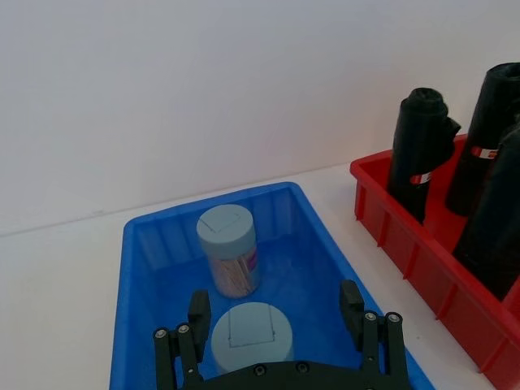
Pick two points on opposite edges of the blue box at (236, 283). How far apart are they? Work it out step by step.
True size: about 17.4 cm
Edges: (118, 297), (354, 271)
Size in the image = sqrt((354 - 118)^2 + (297 - 271)^2) = 237 px
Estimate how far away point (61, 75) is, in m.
0.32
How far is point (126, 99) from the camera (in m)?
0.35
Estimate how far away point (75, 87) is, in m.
0.33
